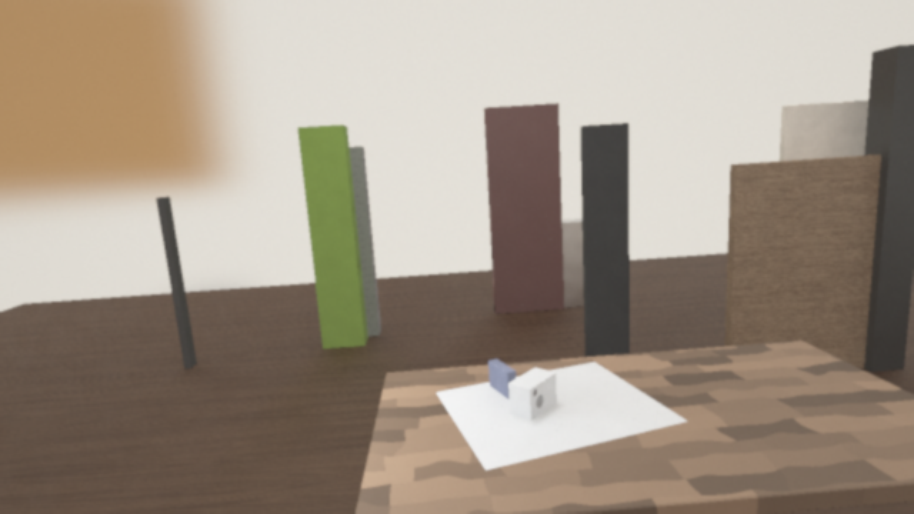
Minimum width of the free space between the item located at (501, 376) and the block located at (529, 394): 0.029 m
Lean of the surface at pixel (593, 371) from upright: 90 deg
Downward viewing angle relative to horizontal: 10 deg
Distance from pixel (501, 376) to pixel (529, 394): 0.118 m
